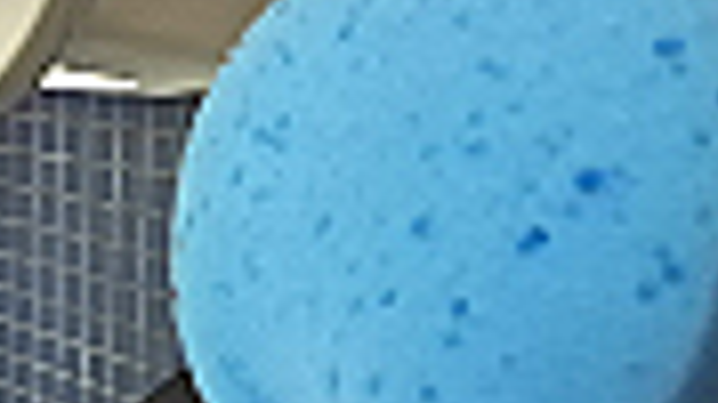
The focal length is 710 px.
Is the spot at (92, 189) less than 70 cm away from where the picture was taken? (yes/no)

No

How far does the camera sit from the spot at (84, 28) (centimeters)?

Around 61.8 cm

please estimate depth for the spot at (44, 342)
Report lengths in centimeters.

Around 102.5 cm

How far from the camera would you say the spot at (157, 108) is (centimeters)?

Around 88.8 cm

